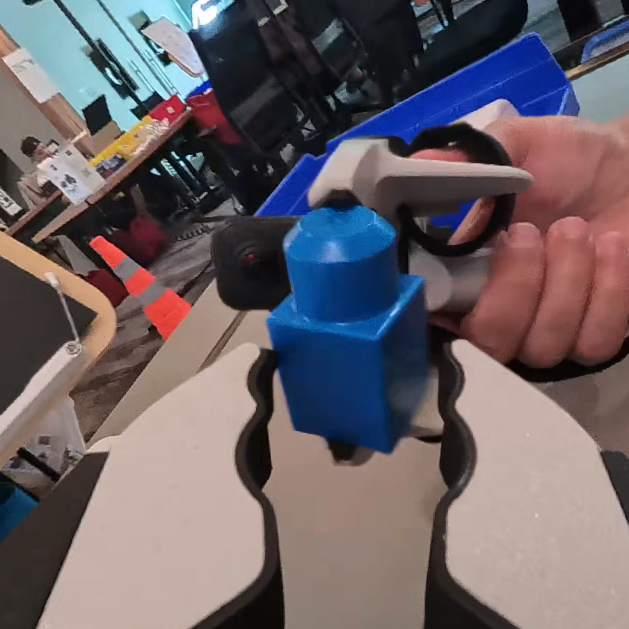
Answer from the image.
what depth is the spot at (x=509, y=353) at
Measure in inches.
8.2 inches.
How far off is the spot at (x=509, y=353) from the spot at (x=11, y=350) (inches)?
17.3 inches.
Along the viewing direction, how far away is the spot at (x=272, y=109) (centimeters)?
326.9 centimeters.
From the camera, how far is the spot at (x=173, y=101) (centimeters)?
361.4 centimeters.
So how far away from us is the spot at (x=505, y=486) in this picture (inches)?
3.2 inches.
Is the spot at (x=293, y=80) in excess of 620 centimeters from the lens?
No.
